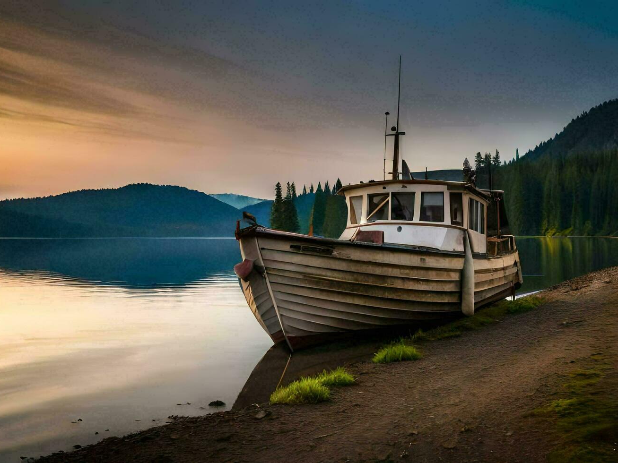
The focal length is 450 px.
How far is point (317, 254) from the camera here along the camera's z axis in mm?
11123

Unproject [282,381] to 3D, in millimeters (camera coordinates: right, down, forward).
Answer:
(-603, 3382, 10218)

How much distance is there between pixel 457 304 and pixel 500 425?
27.6ft

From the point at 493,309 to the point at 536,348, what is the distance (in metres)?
6.36

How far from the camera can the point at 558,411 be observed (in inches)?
208

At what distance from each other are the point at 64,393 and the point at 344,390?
21.9ft

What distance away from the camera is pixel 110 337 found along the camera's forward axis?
16.2 meters

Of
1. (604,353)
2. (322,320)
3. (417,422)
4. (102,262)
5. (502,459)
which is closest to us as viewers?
(502,459)

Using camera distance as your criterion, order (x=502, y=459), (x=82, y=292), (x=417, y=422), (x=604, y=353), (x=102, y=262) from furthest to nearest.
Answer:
1. (x=102, y=262)
2. (x=82, y=292)
3. (x=604, y=353)
4. (x=417, y=422)
5. (x=502, y=459)

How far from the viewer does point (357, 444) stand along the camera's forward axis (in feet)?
17.6

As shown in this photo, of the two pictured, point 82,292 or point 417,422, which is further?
point 82,292

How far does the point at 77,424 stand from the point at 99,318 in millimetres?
12519

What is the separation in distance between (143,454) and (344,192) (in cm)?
1126

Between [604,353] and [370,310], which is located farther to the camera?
[370,310]

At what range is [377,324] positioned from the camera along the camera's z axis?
12.1m

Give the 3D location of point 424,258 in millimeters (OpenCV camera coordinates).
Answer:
(3063, 711, 11986)

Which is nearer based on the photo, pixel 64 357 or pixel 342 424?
pixel 342 424

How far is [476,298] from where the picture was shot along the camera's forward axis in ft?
46.8

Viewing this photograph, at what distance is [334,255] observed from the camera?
11196 mm

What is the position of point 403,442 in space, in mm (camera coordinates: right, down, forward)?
(1096, 2443, 5232)

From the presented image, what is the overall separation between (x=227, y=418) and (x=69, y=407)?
4440 millimetres

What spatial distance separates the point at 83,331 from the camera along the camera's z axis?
56.7 ft

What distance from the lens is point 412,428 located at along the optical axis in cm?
561
